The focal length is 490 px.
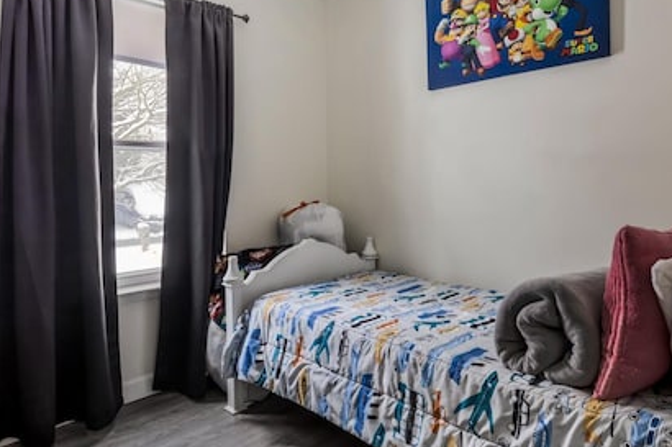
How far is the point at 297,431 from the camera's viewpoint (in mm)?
2216

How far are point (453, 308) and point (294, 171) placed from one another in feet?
4.65

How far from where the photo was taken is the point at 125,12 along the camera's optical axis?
2352mm

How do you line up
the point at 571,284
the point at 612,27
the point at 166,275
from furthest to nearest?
1. the point at 166,275
2. the point at 612,27
3. the point at 571,284

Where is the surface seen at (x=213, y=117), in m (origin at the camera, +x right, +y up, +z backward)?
(-0.65, 0.57, -2.55)

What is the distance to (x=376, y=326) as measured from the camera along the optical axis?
189 cm

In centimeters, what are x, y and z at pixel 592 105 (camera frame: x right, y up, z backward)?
(112, 52, -209)

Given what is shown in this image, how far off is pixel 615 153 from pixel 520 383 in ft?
3.89

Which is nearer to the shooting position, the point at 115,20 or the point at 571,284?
the point at 571,284

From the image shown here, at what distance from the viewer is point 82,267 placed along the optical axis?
85.2 inches

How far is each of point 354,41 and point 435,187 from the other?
1102 millimetres

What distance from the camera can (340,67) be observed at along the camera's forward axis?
312cm

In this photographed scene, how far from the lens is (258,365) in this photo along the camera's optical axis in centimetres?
221

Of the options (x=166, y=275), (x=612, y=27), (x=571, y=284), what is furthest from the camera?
(x=166, y=275)

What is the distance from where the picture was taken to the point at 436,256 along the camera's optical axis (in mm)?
2739

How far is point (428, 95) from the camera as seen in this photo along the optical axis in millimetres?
2669

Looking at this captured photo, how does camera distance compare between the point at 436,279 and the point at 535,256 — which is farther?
the point at 436,279

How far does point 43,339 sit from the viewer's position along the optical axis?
202cm

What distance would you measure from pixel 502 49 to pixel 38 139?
2127 mm

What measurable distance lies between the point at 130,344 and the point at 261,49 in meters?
1.79

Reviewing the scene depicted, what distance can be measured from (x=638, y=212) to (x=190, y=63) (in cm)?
219

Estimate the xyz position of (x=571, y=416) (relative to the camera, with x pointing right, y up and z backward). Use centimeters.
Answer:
(61, -50, -129)

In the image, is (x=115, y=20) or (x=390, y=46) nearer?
(x=115, y=20)
